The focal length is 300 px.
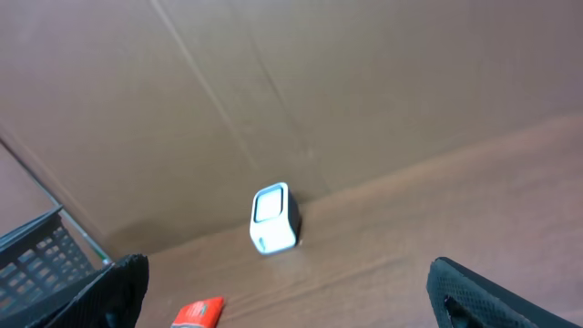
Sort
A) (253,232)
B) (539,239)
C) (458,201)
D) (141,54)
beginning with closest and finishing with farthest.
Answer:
(539,239) < (458,201) < (253,232) < (141,54)

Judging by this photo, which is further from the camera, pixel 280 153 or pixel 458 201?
pixel 280 153

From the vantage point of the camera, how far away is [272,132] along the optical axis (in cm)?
66.7

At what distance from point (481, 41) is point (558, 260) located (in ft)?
1.218

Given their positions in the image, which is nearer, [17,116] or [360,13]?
[360,13]

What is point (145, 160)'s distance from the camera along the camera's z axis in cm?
78.0

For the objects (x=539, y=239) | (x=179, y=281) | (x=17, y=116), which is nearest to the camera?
(x=539, y=239)

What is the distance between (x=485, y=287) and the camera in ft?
0.229

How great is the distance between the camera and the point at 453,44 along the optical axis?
518 mm

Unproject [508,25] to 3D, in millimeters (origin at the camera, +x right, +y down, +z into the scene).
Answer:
(368, -231, 490)

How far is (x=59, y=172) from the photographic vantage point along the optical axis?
0.866 metres

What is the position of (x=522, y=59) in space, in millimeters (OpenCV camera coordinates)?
(406, -179, 509)

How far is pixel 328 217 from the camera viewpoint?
616 millimetres

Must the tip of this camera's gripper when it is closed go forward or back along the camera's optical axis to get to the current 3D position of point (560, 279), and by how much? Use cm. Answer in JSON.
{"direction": "forward", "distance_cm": 20.8}

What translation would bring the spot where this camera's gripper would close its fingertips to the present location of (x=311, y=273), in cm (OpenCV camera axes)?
(3.7, 15.1, 40.0)

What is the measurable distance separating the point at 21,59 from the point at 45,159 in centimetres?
28.9

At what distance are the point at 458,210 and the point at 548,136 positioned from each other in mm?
218

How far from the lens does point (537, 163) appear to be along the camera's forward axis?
454mm

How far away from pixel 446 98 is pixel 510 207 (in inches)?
9.40

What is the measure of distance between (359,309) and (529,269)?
201 mm

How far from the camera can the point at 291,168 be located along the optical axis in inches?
27.52

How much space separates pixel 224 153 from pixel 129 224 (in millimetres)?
441

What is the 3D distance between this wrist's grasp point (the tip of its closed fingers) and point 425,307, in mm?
330

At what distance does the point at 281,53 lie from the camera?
583 mm

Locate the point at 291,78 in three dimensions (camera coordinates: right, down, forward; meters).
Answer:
(0.004, -0.171, 0.603)

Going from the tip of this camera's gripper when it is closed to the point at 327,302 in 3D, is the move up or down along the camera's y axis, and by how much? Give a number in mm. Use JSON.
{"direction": "down", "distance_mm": 167}

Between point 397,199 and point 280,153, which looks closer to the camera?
point 397,199
